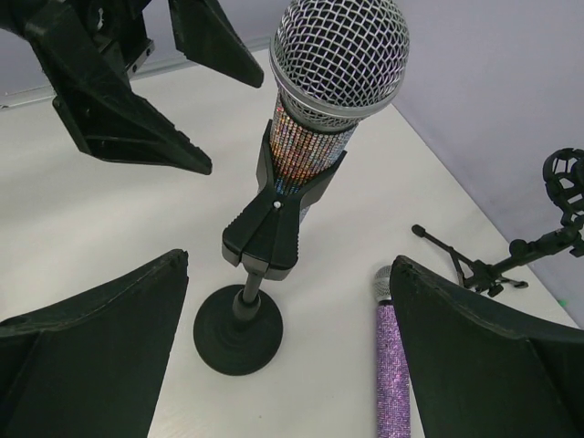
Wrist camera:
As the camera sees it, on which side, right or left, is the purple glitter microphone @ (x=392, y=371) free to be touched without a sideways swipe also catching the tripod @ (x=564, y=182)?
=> left
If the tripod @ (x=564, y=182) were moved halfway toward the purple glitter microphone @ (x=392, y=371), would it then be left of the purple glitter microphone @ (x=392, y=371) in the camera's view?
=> no
